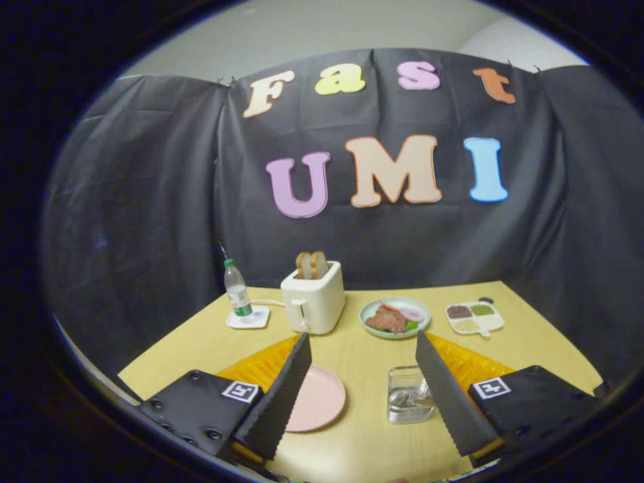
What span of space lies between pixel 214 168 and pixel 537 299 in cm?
168.1

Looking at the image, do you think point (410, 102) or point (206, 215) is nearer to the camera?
point (410, 102)

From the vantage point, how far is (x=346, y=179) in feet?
2.775

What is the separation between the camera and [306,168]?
889mm

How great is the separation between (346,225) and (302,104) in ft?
2.298

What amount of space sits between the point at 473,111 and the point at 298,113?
2.570 feet

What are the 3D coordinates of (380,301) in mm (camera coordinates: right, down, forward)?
(179, 219, 655)

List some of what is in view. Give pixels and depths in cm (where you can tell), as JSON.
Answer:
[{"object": "white toaster", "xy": [313, 302], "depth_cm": 52.4}, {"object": "yellow table", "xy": [362, 436]}, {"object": "pink plate", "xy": [318, 401], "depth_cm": 30.4}, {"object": "water bottle", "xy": [238, 289]}, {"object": "wire cutlery holder", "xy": [408, 396]}, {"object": "orange mat", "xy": [469, 365], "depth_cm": 7.6}]

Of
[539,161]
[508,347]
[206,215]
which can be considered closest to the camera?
[508,347]

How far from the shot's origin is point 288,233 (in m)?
0.965

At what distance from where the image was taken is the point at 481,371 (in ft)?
0.221

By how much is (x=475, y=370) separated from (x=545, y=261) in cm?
92.9

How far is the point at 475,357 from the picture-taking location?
0.083 meters

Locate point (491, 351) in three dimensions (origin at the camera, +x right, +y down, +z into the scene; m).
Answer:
(0.379, 0.299, 0.334)

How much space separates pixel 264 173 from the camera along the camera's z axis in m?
0.959

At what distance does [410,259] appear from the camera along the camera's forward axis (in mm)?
823

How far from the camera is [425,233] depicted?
0.784m

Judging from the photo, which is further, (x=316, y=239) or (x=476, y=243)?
(x=316, y=239)
